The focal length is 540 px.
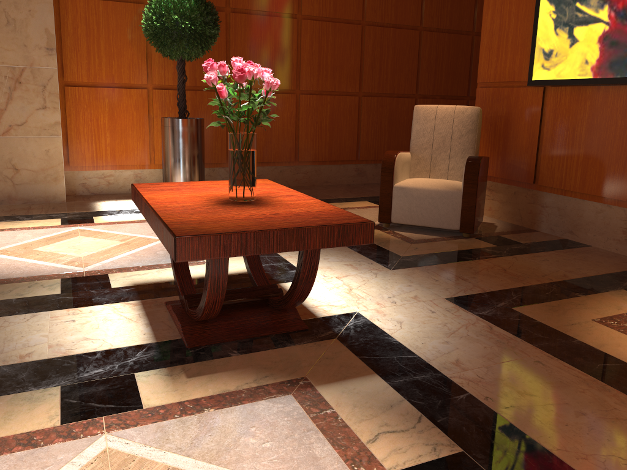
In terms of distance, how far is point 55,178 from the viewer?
193 inches

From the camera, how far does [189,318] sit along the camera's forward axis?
90.0 inches

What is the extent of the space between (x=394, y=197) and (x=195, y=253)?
2677 millimetres

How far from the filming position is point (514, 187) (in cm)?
455

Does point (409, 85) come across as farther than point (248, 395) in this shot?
Yes

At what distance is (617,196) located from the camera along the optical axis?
144 inches

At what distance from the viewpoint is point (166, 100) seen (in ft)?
18.0

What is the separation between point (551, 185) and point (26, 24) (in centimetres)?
449

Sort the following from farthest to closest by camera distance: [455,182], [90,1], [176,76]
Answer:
[176,76], [90,1], [455,182]

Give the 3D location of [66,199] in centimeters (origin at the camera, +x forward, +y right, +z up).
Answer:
(514, -234, 13)

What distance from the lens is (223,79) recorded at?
2.22 metres

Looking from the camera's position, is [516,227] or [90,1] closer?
[516,227]

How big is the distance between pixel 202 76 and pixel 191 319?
387cm

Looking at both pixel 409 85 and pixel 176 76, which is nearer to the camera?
pixel 176 76

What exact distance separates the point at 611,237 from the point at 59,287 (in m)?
3.50

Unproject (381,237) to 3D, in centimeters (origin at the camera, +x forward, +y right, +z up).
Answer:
(399, 50, -18)

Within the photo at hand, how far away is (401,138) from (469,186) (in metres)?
2.89

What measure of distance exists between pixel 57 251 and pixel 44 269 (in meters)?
0.39

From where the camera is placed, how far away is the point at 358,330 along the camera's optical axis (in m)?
2.34

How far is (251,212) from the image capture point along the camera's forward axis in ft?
6.84

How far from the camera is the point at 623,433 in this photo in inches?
64.5

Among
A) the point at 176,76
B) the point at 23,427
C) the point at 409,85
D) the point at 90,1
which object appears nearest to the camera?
the point at 23,427

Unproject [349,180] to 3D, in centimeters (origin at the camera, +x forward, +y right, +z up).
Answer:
(659, 44, 39)
